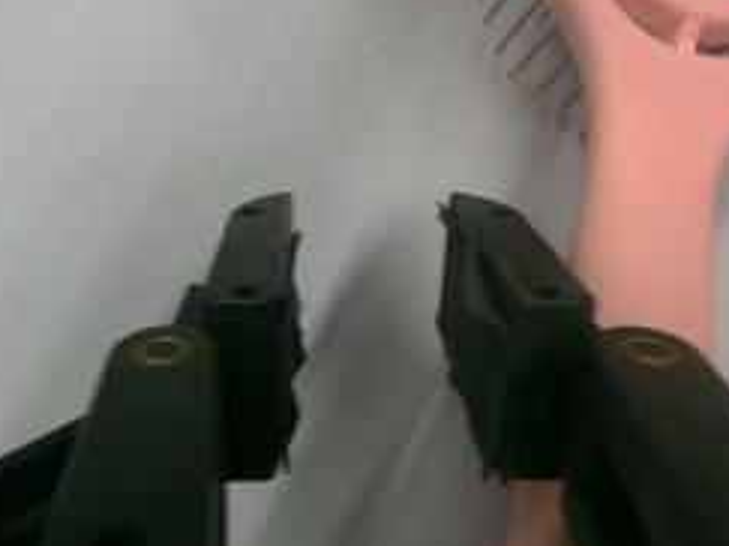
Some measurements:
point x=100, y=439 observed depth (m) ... 0.061
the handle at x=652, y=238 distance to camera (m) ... 0.087
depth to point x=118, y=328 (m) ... 0.121
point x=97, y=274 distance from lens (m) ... 0.124
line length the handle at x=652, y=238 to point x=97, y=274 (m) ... 0.097
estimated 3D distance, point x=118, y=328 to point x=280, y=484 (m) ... 0.042
